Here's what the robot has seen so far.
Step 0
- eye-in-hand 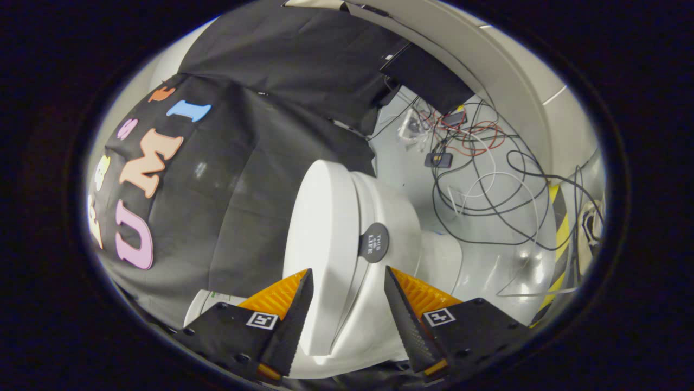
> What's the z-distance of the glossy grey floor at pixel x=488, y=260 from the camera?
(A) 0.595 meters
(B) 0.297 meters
B
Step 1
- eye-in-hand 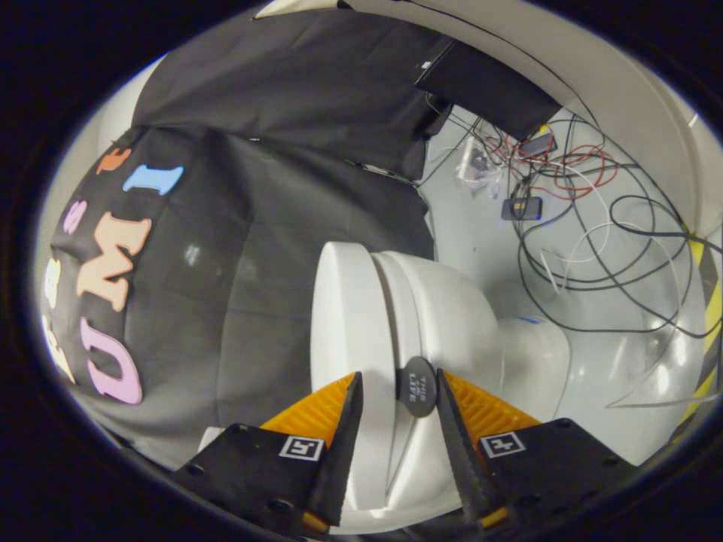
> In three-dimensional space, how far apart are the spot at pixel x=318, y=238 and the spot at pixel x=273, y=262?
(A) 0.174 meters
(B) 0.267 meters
A
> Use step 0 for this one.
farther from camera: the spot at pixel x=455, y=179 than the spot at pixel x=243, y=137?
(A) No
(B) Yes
A
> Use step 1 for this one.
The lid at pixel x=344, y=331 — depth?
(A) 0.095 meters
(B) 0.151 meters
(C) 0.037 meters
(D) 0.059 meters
B
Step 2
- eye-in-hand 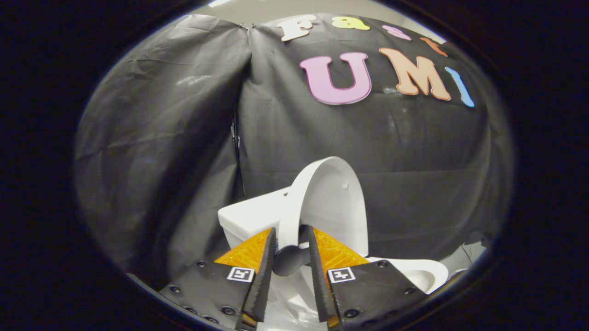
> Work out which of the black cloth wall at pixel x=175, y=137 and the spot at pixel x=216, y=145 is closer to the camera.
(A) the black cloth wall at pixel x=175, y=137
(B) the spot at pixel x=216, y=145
A
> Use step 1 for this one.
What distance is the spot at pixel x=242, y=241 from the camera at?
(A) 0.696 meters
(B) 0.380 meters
A
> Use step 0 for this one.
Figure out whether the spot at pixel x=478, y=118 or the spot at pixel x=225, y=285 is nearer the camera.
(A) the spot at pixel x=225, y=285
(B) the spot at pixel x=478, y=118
B
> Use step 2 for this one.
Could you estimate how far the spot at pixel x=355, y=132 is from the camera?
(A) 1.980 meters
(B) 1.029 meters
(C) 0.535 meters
C
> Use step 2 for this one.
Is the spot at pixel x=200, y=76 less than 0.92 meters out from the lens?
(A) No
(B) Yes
B
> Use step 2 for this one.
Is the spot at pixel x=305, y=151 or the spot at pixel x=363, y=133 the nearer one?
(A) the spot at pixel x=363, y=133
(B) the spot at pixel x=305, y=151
A
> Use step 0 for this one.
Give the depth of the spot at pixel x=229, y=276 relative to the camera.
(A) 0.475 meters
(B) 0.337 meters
A
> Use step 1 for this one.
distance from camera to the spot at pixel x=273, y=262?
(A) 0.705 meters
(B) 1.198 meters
A
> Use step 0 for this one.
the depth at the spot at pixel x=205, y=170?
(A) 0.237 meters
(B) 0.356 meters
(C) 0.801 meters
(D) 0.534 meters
D
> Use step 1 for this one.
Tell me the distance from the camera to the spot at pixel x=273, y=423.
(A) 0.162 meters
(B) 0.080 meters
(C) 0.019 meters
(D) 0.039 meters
B
